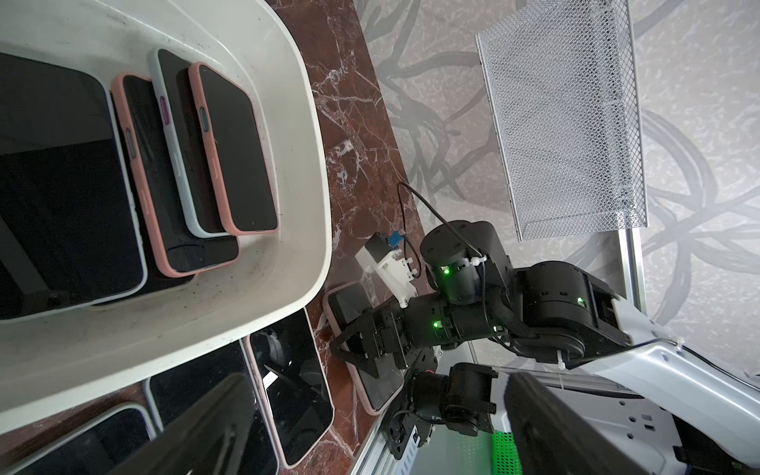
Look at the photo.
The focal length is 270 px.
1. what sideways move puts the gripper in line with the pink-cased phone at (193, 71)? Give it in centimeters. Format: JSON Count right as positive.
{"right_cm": -16}
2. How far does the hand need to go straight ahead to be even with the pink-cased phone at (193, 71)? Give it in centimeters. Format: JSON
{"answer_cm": 20}
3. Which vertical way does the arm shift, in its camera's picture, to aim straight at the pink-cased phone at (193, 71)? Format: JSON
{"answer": "up"}
